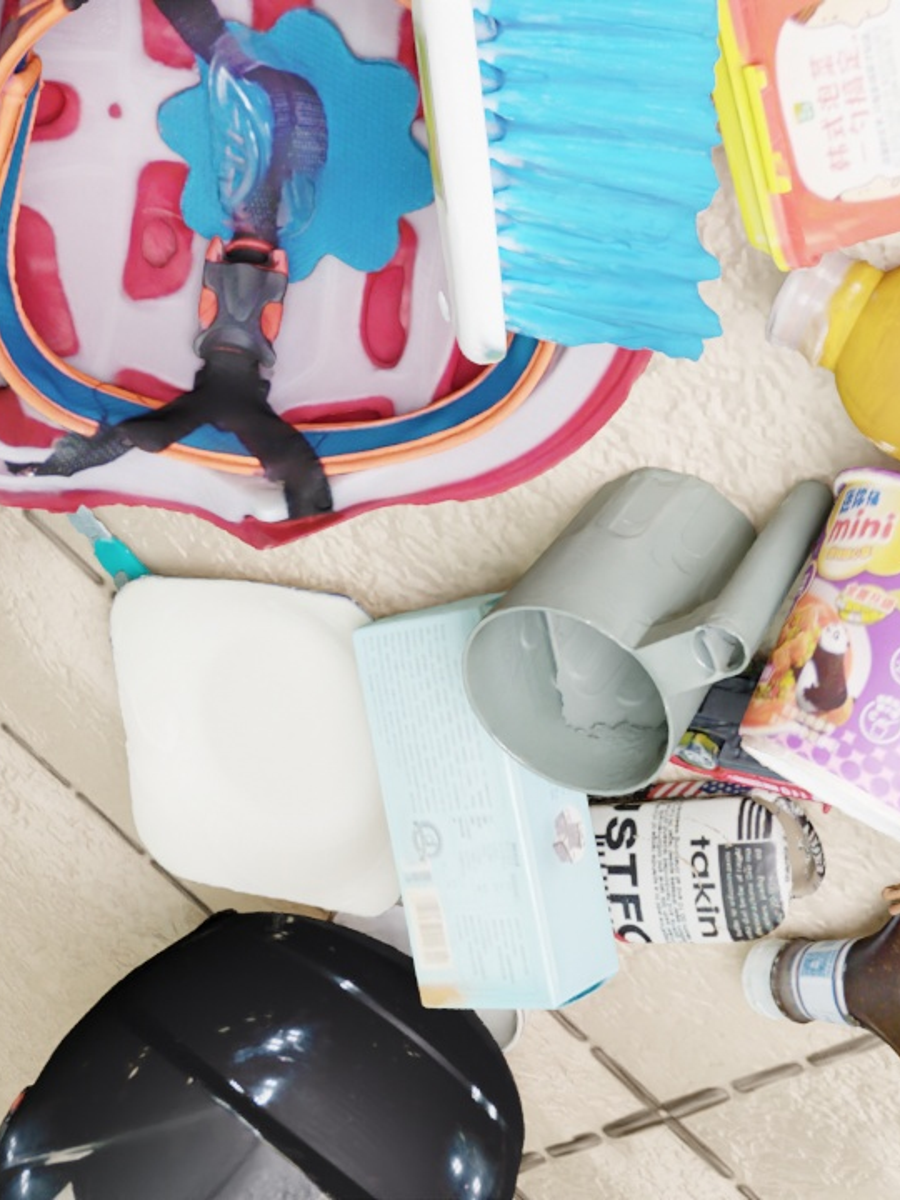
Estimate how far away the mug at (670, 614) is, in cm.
56.1
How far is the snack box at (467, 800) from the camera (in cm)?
65.7
